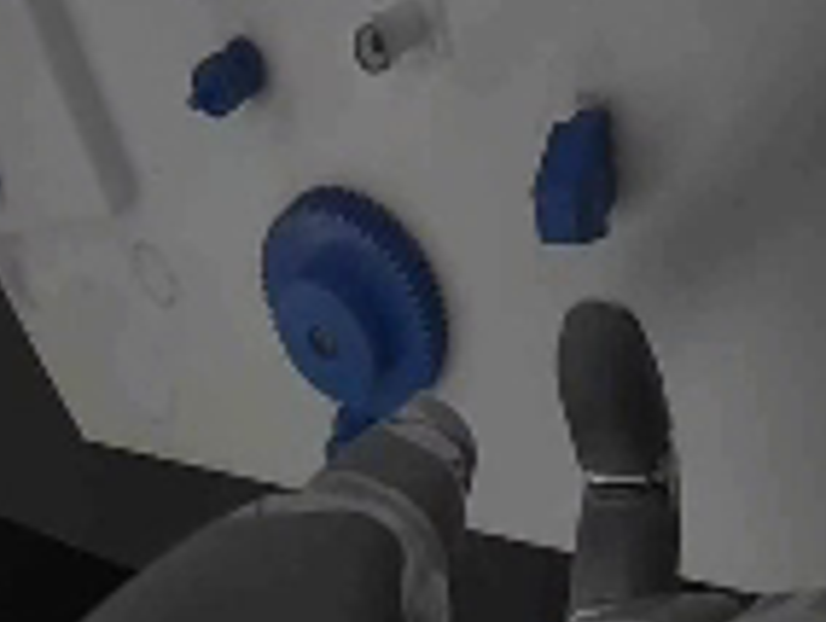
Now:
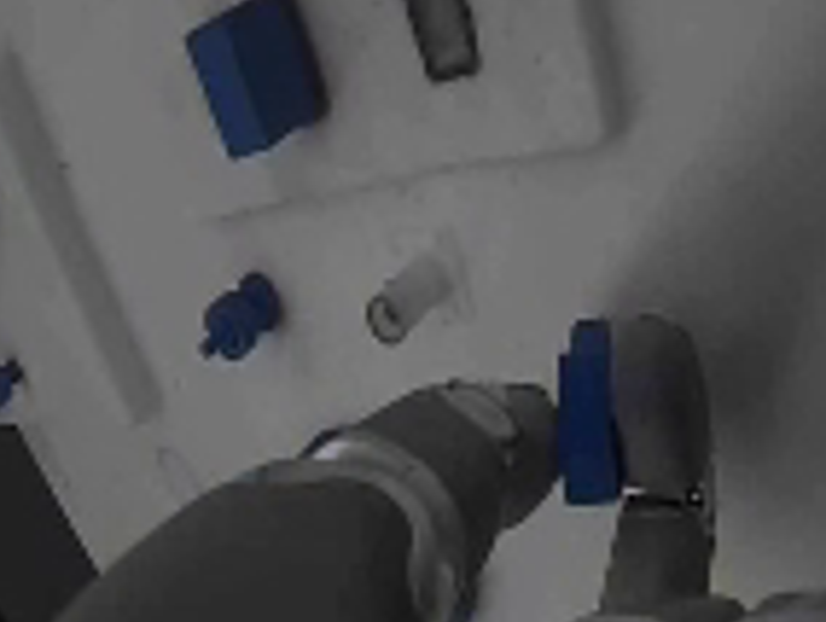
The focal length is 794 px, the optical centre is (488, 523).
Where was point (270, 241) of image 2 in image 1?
[257, 0]
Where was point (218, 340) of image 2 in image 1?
[203, 97]
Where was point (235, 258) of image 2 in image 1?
[222, 23]
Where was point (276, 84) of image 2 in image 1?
out of view
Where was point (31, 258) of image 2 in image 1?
[15, 48]
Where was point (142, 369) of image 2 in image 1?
[121, 159]
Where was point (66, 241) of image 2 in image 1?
[52, 26]
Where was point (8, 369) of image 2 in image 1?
out of view
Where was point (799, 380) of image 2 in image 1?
[746, 94]
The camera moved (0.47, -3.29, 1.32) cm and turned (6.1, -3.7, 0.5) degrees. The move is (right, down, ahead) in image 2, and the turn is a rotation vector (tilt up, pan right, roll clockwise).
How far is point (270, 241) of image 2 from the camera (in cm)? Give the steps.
Match in image 1: (257, 0)
Lens distortion: too large to triangulate
Depth by eye ≈ 18.7 cm
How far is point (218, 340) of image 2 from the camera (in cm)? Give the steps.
Match in image 1: (203, 97)
Lens distortion: too large to triangulate
Depth by eye ≈ 19.1 cm
